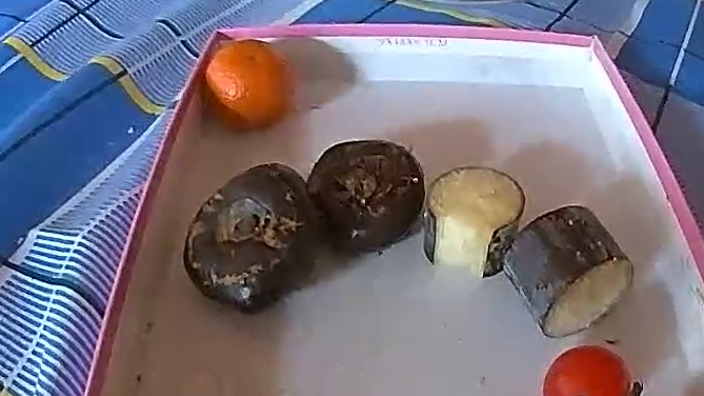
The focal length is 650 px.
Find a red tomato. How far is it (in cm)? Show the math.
Pixel: (584, 377)
Opposite edges: (543, 392), (630, 376)
Size in pixels = √((630 − 543)² + (392 − 376)²) = 88 px
True size ≈ 2.6 cm
Distance from the camera = focal length × true size / size in pixels = 650 × 2.6 / 88 = 19.2 cm
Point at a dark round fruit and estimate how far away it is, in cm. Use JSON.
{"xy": [367, 186], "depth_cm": 22.1}
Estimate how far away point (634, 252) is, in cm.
23.8
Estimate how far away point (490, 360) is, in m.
0.202
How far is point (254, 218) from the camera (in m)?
0.201
